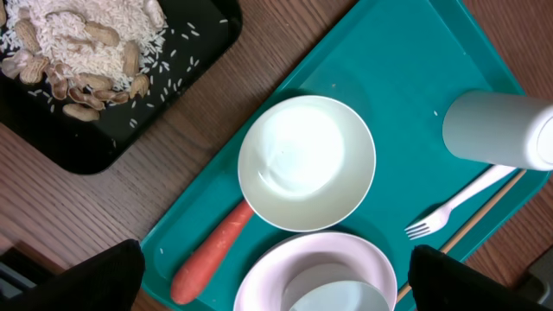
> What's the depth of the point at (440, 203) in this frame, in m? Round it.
~0.32 meters.
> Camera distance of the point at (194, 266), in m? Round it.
~0.27 meters.
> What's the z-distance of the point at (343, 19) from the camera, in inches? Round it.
~10 inches.
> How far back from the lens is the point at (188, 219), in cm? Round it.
~28 centimeters.
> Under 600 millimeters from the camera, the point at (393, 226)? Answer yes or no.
Yes.
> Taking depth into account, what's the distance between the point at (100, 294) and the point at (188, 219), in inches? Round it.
~8 inches.
